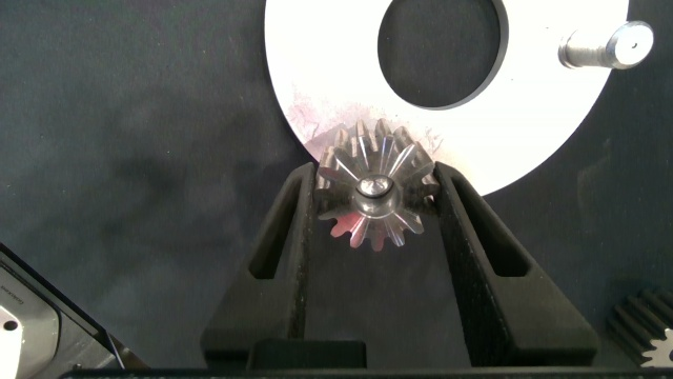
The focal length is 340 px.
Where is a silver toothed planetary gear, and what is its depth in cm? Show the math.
Pixel: (376, 184)
Edges: (319, 166), (426, 204)
Span in pixels = sqrt((426 - 319)^2 + (204 - 166)^2) = 114 px
Actual span ≈ 3.9 cm
Depth = focal length * actual span / span in pixels = 340 * 3.9 / 114 = 11.6 cm
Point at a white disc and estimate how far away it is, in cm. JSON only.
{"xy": [494, 135], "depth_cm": 14.6}
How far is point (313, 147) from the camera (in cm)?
14.8
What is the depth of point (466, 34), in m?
0.135
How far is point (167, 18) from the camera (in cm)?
13.4
